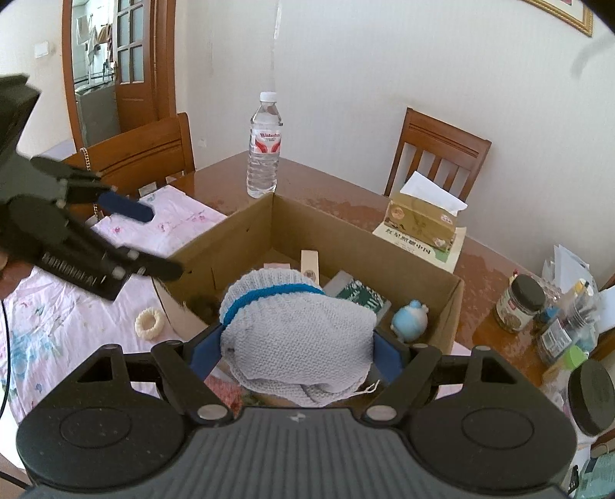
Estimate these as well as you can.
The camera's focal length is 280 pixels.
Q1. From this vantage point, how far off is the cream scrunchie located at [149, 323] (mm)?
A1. 340 mm

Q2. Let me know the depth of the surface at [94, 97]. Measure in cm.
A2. 181.2 cm

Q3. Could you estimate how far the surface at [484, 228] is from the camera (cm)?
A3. 111.1 cm

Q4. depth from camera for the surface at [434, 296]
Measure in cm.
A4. 34.0 cm

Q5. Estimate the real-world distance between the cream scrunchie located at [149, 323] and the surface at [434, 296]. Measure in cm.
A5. 37.6 cm

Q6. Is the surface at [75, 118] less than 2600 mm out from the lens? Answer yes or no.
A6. yes

